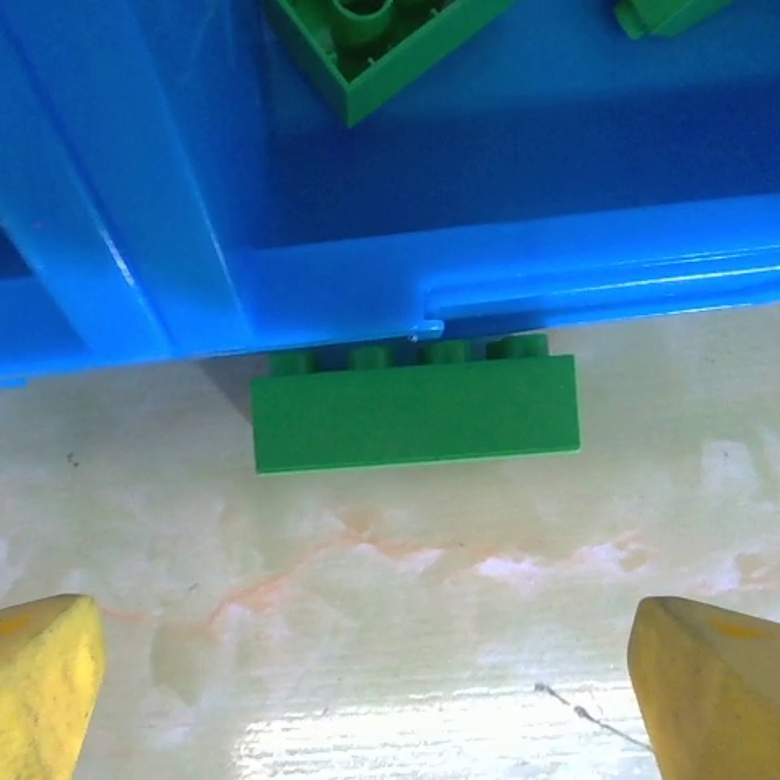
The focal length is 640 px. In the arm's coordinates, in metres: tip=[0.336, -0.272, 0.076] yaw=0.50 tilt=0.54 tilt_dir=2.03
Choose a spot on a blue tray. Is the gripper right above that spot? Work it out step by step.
Blue tray: at (576, 171)
Where the gripper would land: (359, 519)
Offset right in the picture ≈ 0.050 m
Offset up in the picture ≈ 0.084 m
Picture right, in the arm's axes = (cos(yaw), sin(yaw)) = (cos(0.50), sin(0.50)) = (0.878, 0.479)
Picture up, in the arm's axes = (-sin(yaw), cos(yaw)) = (-0.479, 0.878)
Move = offset right * picture right + offset up * picture up = 0.050 * (0.878, 0.479) + 0.084 * (-0.479, 0.878) = (0.004, 0.098) m
New position = tip + move = (0.336, -0.272) + (0.004, 0.098) = (0.340, -0.174) m
Length of the move = sqrt(0.004^2 + 0.098^2) = 0.098 m
Lined up (within 0.02 m)? 0.098 >= 0.02, so no
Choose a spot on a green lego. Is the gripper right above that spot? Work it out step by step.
Green lego: at (452, 407)
Where the gripper would land: (359, 519)
Offset right in the picture ≈ 0.018 m
Offset up in the picture ≈ 0.028 m
Picture right, in the arm's axes = (cos(yaw), sin(yaw)) = (cos(0.50), sin(0.50)) = (0.878, 0.479)
Picture up, in the arm's axes = (-sin(yaw), cos(yaw)) = (-0.479, 0.878)
Move = offset right * picture right + offset up * picture up = 0.018 * (0.878, 0.479) + 0.028 * (-0.479, 0.878) = (0.002, 0.033) m
New position = tip + move = (0.336, -0.272) + (0.002, 0.033) = (0.338, -0.239) m
Length of the move = sqrt(0.002^2 + 0.033^2) = 0.033 m
Lined up (within 0.02 m)? 0.033 >= 0.02, so no
